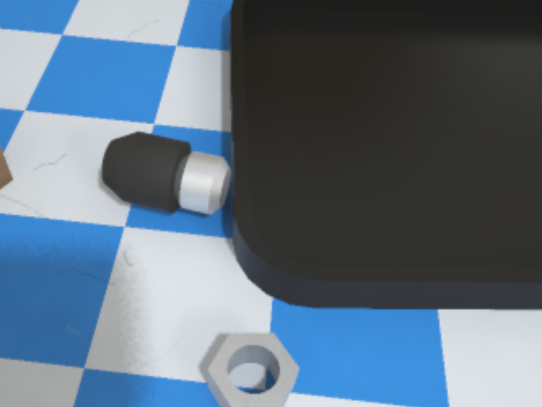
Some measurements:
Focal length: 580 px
Question: Say whether the plug at pixel x=165, y=173 is located less than 20cm from the camera that shot this.
Answer: Yes

Question: Say whether the nut at pixel x=251, y=354 is located less than 23cm from the camera that shot this.
Answer: Yes

Question: Say whether the tray at pixel x=440, y=147 is located less than 50cm from the camera that shot this.
Answer: Yes

Question: Say whether pixel x=95, y=197 is located less than 12cm from the camera that shot this.
Answer: No

